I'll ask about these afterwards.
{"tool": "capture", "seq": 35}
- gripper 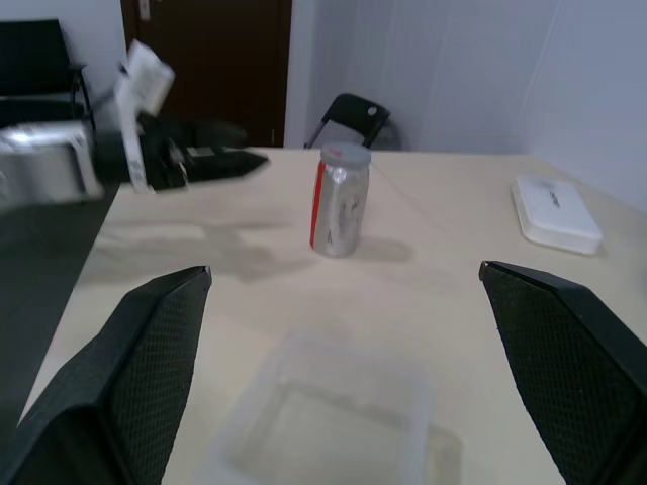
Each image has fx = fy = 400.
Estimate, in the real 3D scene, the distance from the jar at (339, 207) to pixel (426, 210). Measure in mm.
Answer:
207 millimeters.
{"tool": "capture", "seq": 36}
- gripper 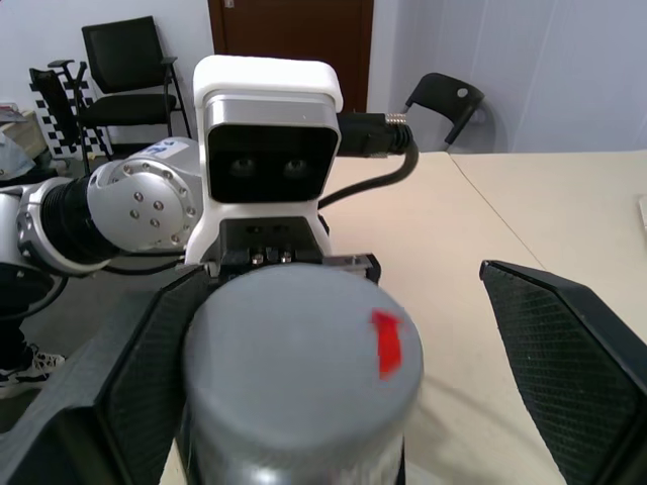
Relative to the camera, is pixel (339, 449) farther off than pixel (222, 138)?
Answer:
No.
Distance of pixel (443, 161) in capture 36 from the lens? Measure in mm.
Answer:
668 millimeters.
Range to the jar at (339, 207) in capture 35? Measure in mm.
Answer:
401 millimeters.
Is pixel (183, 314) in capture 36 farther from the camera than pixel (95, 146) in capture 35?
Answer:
No.
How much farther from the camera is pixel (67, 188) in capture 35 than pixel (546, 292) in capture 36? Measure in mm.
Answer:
246 millimeters.
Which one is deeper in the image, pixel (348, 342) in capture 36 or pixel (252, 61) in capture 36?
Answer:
Pixel (252, 61) in capture 36.
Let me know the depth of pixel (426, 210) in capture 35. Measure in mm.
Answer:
562 millimeters.
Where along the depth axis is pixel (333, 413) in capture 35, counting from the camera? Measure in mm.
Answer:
262 millimeters.
